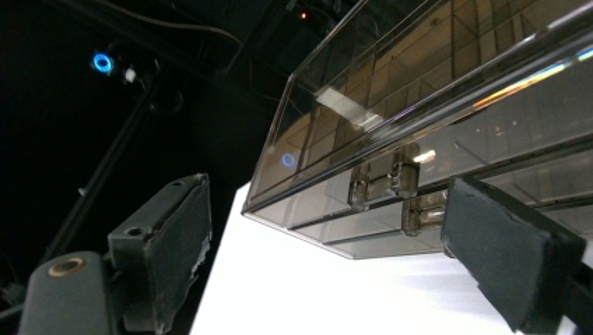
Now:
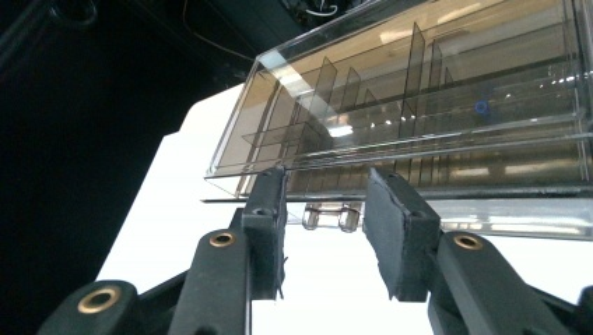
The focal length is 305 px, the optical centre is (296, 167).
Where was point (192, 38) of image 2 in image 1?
[261, 100]
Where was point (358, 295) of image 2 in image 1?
out of view
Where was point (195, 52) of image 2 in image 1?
[266, 112]
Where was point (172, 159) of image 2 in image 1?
hidden
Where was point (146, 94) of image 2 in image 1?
[228, 158]
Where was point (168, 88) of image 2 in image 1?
[247, 149]
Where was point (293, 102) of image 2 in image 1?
[336, 114]
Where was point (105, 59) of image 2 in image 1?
[193, 135]
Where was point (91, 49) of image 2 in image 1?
[181, 130]
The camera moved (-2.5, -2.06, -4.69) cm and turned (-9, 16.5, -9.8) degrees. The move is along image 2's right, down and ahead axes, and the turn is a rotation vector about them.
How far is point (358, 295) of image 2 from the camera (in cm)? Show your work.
In image 1: out of view, so can't triangulate
Depth: about 22.7 cm
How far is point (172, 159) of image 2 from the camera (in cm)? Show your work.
In image 1: hidden, so can't triangulate
Depth: about 56.8 cm
